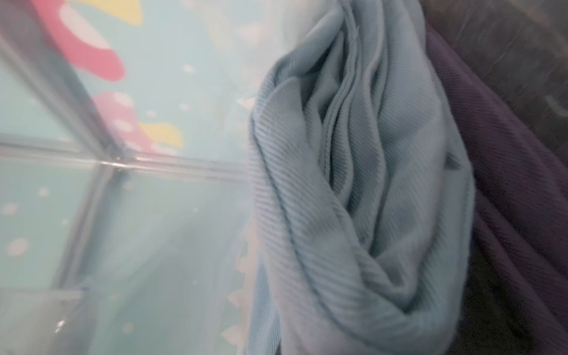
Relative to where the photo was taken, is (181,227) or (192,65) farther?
(181,227)

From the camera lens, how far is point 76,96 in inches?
17.80

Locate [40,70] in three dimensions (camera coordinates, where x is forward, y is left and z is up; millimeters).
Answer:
(394, 308, 127)

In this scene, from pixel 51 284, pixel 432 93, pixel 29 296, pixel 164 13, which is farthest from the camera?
pixel 51 284

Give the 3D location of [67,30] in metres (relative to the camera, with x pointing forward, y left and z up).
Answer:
(0.367, 0.256, 0.163)

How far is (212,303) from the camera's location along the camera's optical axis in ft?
1.73

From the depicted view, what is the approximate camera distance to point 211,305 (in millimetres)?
527

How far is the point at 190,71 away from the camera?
1.324 feet

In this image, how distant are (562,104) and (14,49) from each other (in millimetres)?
502

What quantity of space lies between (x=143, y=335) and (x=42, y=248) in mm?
234

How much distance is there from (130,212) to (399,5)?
59.7cm

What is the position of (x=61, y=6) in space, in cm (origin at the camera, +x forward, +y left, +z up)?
(34.1, 24.3, 17.5)

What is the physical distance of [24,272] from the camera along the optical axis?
20.36 inches

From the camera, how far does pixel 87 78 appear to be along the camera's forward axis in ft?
1.42

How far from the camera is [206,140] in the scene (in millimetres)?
549

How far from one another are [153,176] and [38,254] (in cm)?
22.1

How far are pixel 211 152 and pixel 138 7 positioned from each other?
28.2 centimetres

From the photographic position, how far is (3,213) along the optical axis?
551mm

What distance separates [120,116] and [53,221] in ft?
0.78

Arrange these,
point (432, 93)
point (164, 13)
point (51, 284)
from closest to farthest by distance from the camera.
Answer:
1. point (432, 93)
2. point (164, 13)
3. point (51, 284)

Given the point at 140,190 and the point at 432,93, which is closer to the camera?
the point at 432,93

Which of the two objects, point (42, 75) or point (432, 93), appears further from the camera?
point (42, 75)

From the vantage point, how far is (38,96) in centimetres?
42.1
